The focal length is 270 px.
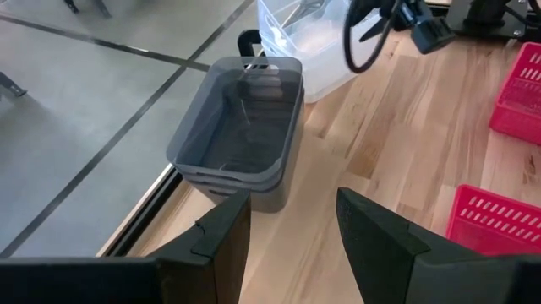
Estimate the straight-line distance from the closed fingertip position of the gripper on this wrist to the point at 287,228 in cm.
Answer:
28.4

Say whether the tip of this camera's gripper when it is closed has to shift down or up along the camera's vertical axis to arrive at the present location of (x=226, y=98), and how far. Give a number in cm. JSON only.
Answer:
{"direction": "up", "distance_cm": 11.1}

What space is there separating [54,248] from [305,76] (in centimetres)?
164.4

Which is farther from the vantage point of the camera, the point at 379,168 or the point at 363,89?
the point at 363,89

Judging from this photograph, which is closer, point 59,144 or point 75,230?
point 75,230

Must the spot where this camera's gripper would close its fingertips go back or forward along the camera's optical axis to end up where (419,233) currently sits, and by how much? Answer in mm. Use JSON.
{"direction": "back", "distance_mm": 42}

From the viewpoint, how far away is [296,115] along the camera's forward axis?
36.8 cm

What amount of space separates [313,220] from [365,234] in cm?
30.9

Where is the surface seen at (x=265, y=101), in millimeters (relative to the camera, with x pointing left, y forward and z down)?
(12, 468, -90)

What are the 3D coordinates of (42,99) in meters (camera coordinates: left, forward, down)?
(1.857, 2.185, -0.445)

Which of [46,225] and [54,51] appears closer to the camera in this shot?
[46,225]

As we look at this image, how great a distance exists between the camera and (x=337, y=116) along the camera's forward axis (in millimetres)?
478

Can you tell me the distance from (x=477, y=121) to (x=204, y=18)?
2.535 metres

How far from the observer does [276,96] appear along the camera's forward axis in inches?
17.88

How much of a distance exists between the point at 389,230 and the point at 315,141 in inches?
15.39

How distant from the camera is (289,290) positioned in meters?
0.336

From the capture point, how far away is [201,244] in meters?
0.062

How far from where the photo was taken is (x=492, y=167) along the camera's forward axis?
0.377 metres

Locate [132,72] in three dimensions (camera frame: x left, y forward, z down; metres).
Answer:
(1.126, 2.182, -0.660)

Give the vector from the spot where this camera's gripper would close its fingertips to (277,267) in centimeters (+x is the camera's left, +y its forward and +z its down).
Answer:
(0.4, 24.4, 12.8)

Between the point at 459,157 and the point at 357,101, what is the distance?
7.12 inches

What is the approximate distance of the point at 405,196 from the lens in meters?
0.376

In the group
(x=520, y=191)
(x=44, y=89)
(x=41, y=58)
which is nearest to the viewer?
(x=520, y=191)

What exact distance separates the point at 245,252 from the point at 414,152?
39.3 centimetres

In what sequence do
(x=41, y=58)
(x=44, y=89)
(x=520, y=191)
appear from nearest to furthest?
(x=520, y=191) < (x=44, y=89) < (x=41, y=58)

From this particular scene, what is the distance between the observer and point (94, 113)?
1.971 meters

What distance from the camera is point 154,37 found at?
2.420 metres
